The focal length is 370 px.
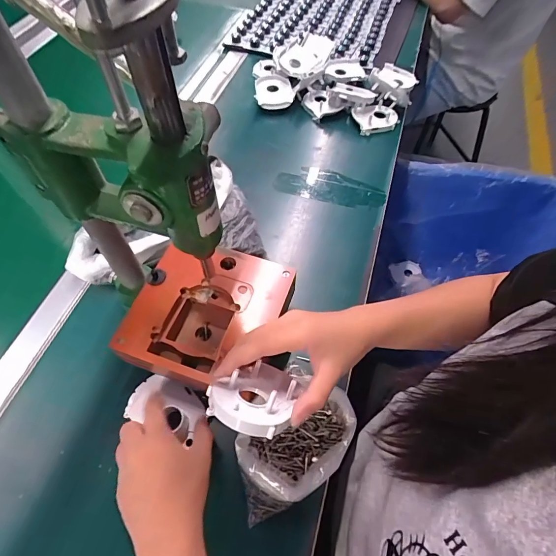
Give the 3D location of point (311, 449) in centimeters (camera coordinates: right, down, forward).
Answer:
(3.3, 16.6, 35.5)

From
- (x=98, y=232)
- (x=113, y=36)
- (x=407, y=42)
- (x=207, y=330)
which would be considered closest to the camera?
(x=113, y=36)

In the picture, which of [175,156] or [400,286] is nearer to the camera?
[175,156]

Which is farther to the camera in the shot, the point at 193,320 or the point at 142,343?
the point at 193,320

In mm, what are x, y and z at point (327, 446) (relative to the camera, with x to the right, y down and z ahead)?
(48, 165, 359)

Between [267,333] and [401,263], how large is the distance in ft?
2.489

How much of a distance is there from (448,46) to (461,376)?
0.979 meters

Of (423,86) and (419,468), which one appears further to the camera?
(423,86)

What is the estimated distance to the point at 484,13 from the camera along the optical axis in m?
0.826

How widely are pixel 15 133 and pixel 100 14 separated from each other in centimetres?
14.7

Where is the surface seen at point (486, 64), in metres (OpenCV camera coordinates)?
(0.540, -0.553, 0.948)

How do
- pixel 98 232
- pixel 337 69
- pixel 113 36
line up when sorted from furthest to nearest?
1. pixel 337 69
2. pixel 98 232
3. pixel 113 36

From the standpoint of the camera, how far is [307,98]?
676 mm

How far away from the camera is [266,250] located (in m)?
0.502

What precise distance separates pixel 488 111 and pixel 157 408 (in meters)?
1.273

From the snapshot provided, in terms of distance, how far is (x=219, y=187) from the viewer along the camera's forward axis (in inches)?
20.47

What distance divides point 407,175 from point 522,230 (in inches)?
11.91

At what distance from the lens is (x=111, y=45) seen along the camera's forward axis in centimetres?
15.5

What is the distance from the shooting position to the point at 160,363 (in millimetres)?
356

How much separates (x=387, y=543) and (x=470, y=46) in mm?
1082

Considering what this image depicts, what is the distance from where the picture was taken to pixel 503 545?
21.9 cm

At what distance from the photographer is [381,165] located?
2.110ft

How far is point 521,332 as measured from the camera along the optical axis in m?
0.282
